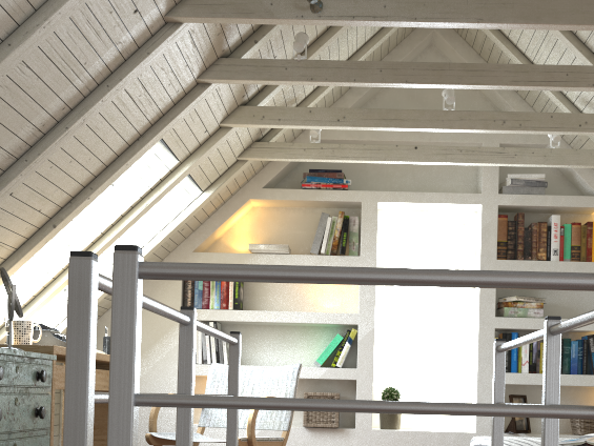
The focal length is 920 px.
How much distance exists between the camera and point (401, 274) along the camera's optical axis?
119 centimetres

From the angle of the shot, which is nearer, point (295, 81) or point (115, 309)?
point (115, 309)

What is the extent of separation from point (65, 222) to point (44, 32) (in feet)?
4.19

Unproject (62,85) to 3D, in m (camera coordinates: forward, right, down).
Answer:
(3.09, -0.74, -0.42)

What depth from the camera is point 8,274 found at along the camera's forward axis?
3.82m

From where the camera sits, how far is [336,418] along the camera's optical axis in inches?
205

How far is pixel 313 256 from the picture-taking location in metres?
5.43

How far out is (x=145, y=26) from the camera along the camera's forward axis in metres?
3.21

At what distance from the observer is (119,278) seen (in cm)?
121

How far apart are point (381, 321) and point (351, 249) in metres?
0.47

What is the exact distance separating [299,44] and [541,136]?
2.15 metres

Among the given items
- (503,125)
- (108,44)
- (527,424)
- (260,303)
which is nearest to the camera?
(108,44)

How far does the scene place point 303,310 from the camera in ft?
18.3

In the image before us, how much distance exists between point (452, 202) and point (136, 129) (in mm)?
2258

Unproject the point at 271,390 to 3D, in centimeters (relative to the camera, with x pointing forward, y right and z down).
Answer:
(437, -12, 80)

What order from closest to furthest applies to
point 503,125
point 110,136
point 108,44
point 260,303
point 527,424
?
point 108,44 → point 110,136 → point 503,125 → point 527,424 → point 260,303

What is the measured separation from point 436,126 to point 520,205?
1283mm

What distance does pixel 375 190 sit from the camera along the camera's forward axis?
568 cm

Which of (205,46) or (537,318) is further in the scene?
(537,318)

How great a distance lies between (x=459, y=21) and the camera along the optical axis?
3.17 meters

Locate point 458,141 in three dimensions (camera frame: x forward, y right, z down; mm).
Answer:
(5494, 943, -466)

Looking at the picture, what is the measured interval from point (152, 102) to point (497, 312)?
8.83 feet
